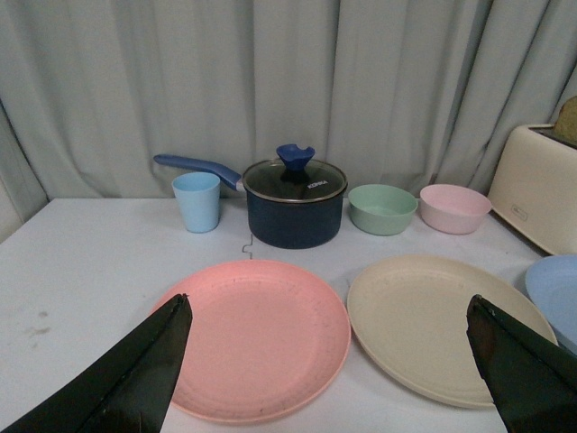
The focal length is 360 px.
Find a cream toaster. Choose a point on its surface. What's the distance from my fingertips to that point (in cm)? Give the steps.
Where the fingertips would meet: at (320, 297), depth ~ 10.2 cm
Cream toaster: at (534, 187), depth ~ 57.3 cm
Forward = object depth - fingertip depth = 57.3 - 10.2 = 47.1 cm
Right of the fingertips ~ 38.5 cm
Down from the fingertips ~ -7.7 cm
Total distance = sqrt(forward**2 + right**2 + down**2) = sqrt(47.1**2 + 38.5**2 + (-7.7)**2) = 61.3 cm
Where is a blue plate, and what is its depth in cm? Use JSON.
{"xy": [552, 279], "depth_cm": 50.4}
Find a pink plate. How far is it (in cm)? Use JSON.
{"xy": [267, 346], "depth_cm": 40.4}
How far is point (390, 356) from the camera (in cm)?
38.2
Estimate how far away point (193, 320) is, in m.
0.434
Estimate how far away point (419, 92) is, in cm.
60.2
